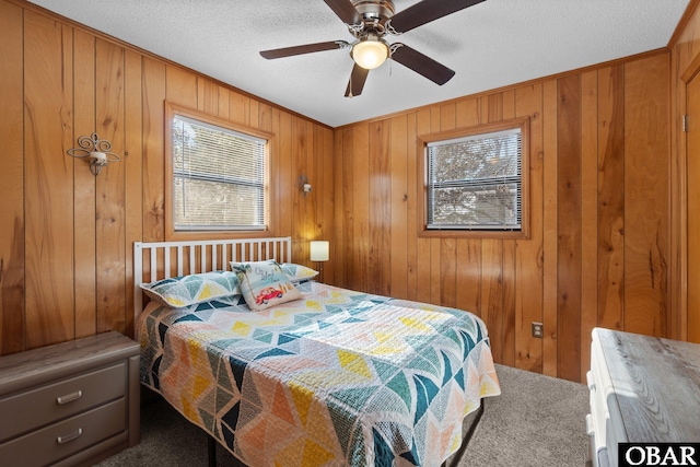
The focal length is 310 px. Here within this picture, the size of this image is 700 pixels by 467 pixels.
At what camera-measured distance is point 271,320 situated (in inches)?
82.0

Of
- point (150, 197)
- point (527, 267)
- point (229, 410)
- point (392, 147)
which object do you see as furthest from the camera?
point (392, 147)

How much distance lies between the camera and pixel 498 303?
298 cm

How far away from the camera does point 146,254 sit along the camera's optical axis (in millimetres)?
2367

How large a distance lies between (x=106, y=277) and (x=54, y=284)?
27 centimetres

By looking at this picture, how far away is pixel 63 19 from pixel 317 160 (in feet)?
8.05

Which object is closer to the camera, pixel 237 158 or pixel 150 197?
pixel 150 197

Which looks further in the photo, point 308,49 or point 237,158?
point 237,158

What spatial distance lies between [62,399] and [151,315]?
24.9 inches

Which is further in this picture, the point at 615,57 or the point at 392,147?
the point at 392,147

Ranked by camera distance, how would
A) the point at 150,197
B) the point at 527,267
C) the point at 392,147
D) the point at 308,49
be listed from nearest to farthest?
the point at 308,49, the point at 150,197, the point at 527,267, the point at 392,147

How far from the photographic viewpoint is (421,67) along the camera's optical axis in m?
2.00

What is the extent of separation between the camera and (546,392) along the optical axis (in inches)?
97.4

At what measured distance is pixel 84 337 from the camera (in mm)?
2041

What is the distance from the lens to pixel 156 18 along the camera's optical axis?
1.98m

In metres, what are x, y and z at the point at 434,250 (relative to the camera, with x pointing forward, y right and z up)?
(3.34, 0.92, -0.19)

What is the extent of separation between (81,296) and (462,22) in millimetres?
3084

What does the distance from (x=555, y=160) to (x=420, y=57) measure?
1637mm

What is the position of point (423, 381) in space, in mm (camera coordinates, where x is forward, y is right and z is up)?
(1369, 328, -656)

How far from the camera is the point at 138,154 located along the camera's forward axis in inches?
91.7

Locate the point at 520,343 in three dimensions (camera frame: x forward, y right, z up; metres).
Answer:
(2.88, 1.59, -1.03)

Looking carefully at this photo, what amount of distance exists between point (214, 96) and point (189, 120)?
343mm

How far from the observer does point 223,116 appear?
2893mm
